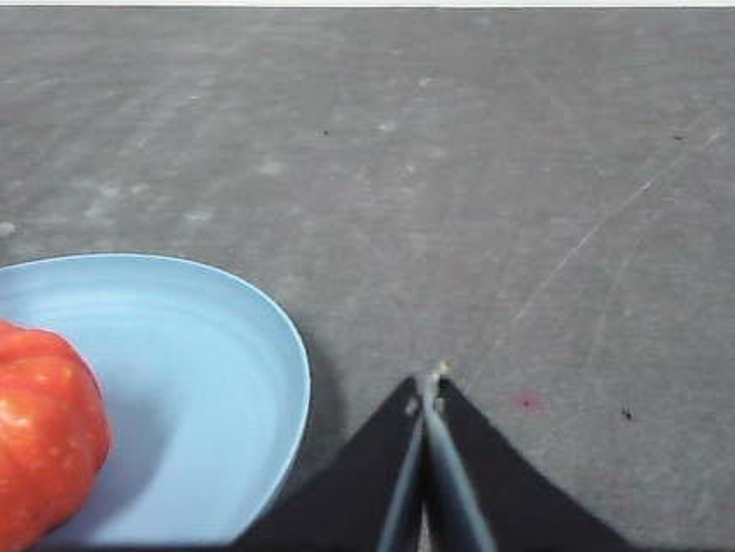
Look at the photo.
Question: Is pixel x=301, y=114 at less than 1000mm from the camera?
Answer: yes

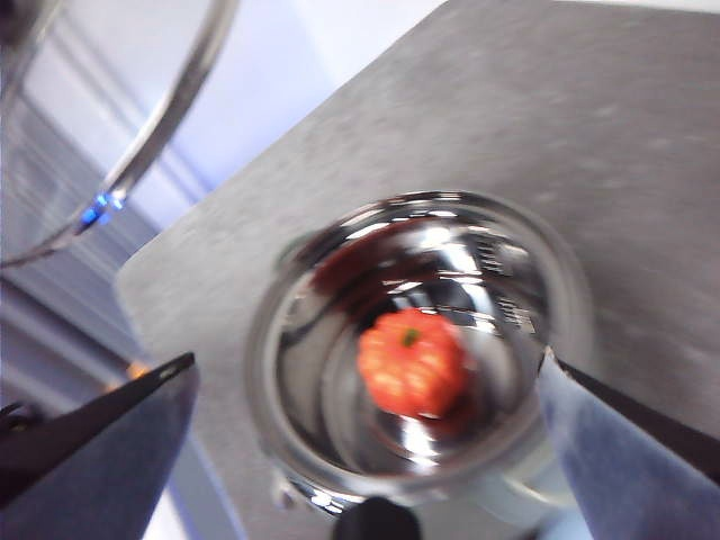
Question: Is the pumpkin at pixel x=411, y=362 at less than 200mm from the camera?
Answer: no

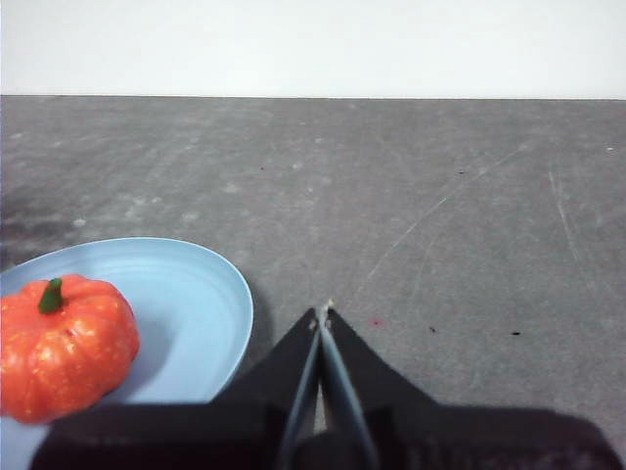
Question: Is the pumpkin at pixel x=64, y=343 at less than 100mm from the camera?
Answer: no

